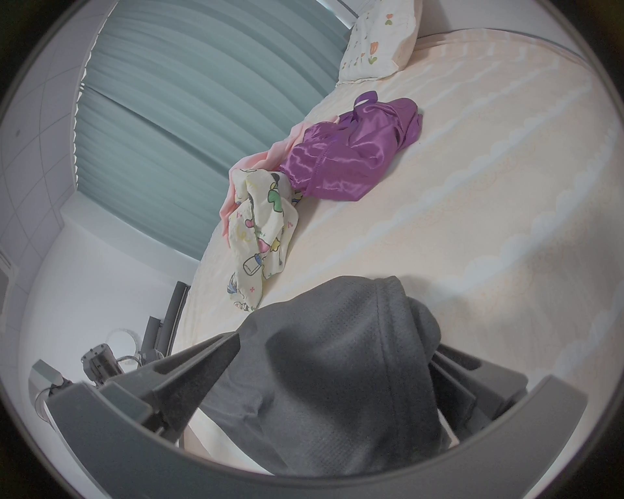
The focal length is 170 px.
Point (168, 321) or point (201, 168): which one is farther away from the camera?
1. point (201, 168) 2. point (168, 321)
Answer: 2. point (168, 321)
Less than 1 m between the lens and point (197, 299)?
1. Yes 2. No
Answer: 1. Yes
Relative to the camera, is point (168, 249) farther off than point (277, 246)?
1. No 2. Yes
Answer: 2. Yes
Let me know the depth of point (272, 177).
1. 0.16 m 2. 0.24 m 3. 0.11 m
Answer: 2. 0.24 m
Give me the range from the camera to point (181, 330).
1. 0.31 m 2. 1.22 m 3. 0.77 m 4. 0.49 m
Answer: 3. 0.77 m
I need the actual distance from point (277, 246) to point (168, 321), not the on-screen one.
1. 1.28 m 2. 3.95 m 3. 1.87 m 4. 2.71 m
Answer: 4. 2.71 m
